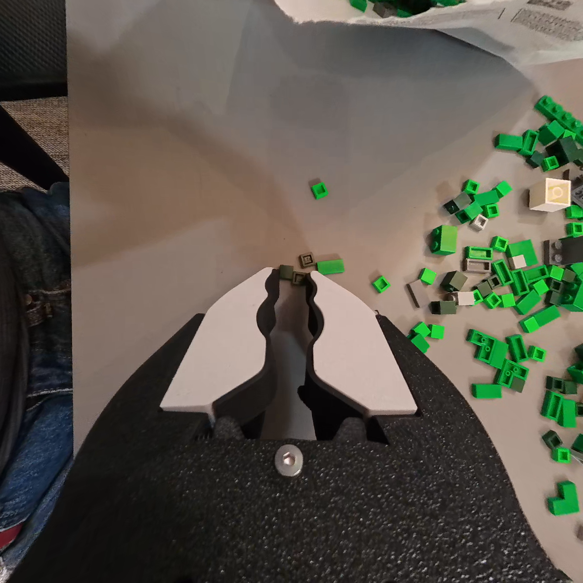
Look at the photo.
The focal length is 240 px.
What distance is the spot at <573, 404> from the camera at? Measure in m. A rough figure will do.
0.15 metres, roughly.
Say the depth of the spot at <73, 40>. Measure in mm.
Approximately 146 millimetres.
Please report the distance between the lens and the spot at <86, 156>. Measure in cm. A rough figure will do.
Depth: 14 centimetres.
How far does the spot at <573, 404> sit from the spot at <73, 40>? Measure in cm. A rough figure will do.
I get 37 centimetres.
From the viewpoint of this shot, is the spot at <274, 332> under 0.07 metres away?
No
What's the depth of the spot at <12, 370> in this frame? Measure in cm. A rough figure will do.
Somewhere near 17 centimetres.
